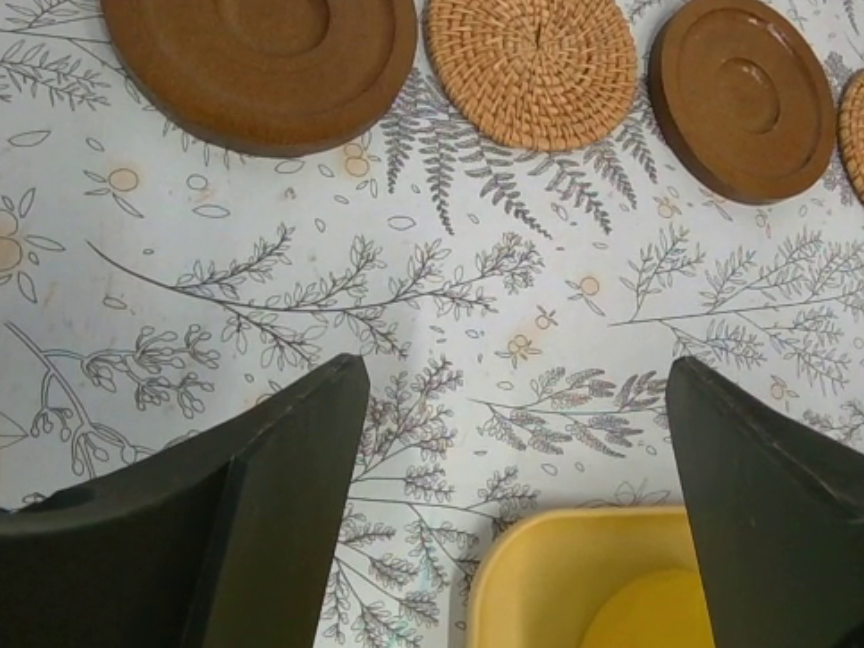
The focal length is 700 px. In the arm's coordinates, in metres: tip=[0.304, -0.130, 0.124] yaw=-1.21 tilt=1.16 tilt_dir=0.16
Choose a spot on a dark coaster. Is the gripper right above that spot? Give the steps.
Dark coaster: pixel (260, 11)
Going straight down, the gripper lands at: (388, 407)
Offset right in the image ~ -0.056 m
Offset up in the image ~ 0.141 m
Image right, in the arm's axes = (cos(yaw), sin(yaw)) = (cos(-1.21), sin(-1.21)) = (0.353, -0.936)
Image up, in the arm's axes = (-sin(yaw), cos(yaw)) = (0.936, 0.353)
Move = offset right * image right + offset up * image up = -0.056 * (0.353, -0.936) + 0.141 * (0.936, 0.353) = (0.112, 0.102) m
New position = tip + move = (0.304, -0.130) + (0.112, 0.102) = (0.416, -0.028) m
Distance to move = sqrt(0.112**2 + 0.102**2) = 0.151 m
Lined up (within 0.02 m)? 0.151 >= 0.02, so no
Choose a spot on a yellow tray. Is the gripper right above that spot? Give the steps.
Yellow tray: pixel (557, 566)
Going straight down, the gripper lands at: (388, 407)
Offset right in the image ~ 0.066 m
Offset up in the image ~ -0.057 m
Image right, in the arm's axes = (cos(yaw), sin(yaw)) = (cos(-1.21), sin(-1.21)) = (0.353, -0.936)
Image up, in the arm's axes = (-sin(yaw), cos(yaw)) = (0.936, 0.353)
Move = offset right * image right + offset up * image up = 0.066 * (0.353, -0.936) + (-0.057) * (0.936, 0.353) = (-0.030, -0.082) m
New position = tip + move = (0.304, -0.130) + (-0.030, -0.082) = (0.274, -0.212) m
Distance to move = sqrt((-0.030)**2 + (-0.082)**2) = 0.087 m
Lined up (within 0.02 m)? 0.087 >= 0.02, so no
